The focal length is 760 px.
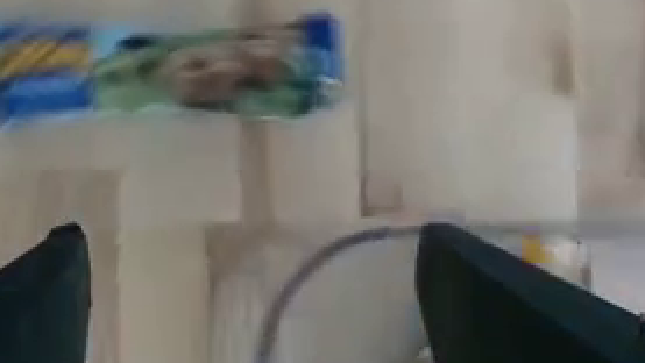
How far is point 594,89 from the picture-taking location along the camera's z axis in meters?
0.31

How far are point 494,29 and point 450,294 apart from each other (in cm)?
21.6

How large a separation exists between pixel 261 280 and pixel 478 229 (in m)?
0.09

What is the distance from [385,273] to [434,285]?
0.18 m

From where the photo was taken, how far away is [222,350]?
267 millimetres

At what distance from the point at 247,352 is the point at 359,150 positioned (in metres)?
0.08

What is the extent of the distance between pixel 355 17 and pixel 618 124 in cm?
11.4

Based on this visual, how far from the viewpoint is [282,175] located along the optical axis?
0.893 feet

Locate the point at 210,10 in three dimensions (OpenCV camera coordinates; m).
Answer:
(-0.039, -0.060, 0.262)

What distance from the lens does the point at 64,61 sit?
22.8 cm

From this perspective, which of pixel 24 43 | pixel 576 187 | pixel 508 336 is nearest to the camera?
pixel 508 336

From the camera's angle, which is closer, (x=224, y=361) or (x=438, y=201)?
(x=224, y=361)

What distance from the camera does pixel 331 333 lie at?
28.0 centimetres

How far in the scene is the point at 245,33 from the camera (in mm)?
262

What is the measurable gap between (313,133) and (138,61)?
0.235ft

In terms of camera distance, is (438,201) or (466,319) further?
(438,201)

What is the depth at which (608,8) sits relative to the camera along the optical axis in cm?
31.2

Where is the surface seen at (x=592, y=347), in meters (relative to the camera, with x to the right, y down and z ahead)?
(0.024, 0.015, 0.074)

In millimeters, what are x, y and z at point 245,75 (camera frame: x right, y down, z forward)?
(-26, -35, 247)

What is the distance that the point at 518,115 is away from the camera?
0.987ft

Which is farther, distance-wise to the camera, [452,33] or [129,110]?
[452,33]

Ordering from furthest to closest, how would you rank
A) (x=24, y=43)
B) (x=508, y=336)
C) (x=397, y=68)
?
(x=397, y=68)
(x=24, y=43)
(x=508, y=336)

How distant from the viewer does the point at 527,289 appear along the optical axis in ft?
0.29
